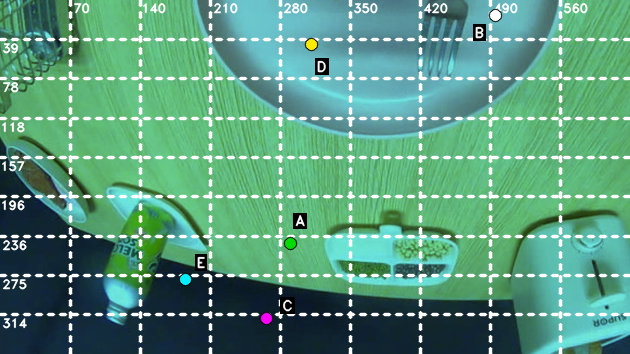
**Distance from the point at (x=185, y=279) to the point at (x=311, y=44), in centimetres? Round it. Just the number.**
68

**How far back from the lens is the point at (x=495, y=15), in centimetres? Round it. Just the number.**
16

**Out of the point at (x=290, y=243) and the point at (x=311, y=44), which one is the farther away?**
point at (x=290, y=243)

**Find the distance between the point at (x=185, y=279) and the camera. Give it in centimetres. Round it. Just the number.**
71

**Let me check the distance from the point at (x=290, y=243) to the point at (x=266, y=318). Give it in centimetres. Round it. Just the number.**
31

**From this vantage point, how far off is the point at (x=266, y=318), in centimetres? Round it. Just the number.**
67

